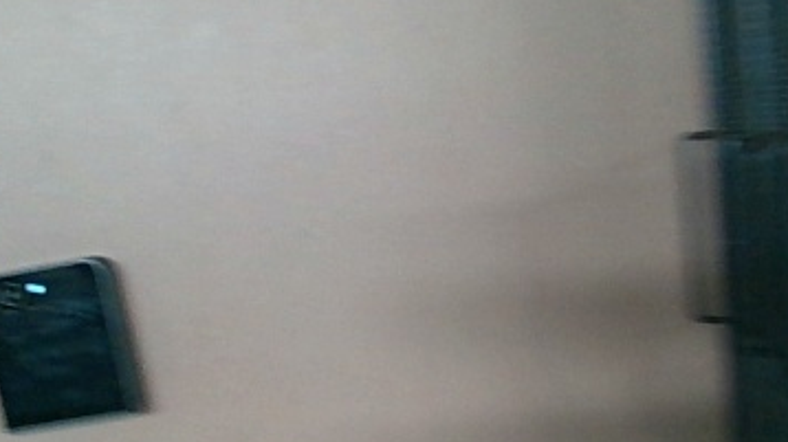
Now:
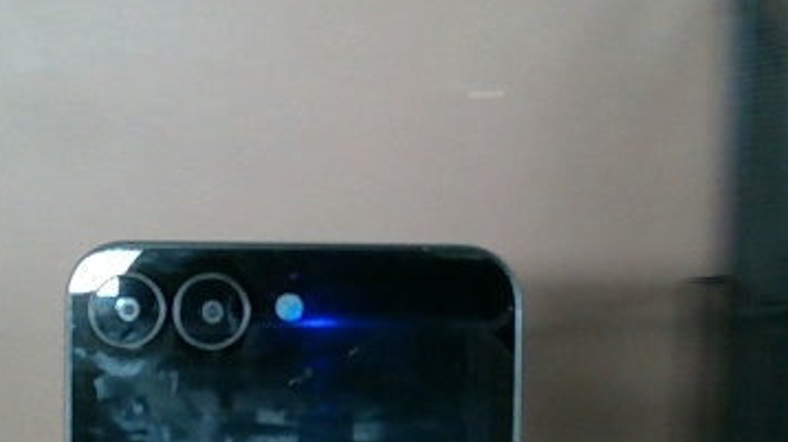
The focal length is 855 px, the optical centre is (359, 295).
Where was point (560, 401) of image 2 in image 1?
[563, 270]
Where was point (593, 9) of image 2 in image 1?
out of view
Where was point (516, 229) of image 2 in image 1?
[499, 107]
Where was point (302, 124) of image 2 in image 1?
[289, 33]
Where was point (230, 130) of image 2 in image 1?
[225, 48]
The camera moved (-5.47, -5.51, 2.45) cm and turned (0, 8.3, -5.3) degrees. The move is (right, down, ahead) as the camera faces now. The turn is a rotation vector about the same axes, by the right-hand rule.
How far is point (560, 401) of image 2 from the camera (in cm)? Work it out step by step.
Match in image 1: (563, 270)
Lens distortion: small
Corrected for the turn = (563, 270) rotated by (0, -8.3, 5.3) degrees = (437, 283)
Shift in x = 437 − 560 = -123 px
Pixels from centre = 437 − 359 = 78 px
Depth = (focal length × move right − pixels from centre × move ahead) / shift = (855 × (-5.47) − 78 × 2.45) / (-123) = (-4676.85 − 191.1) / (-123) = -4867.95 / (-123) = 39.6 cm
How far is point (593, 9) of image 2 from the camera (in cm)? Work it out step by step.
Match in image 1: out of view, so can't triangulate
Depth by eye ≈ 36.7 cm
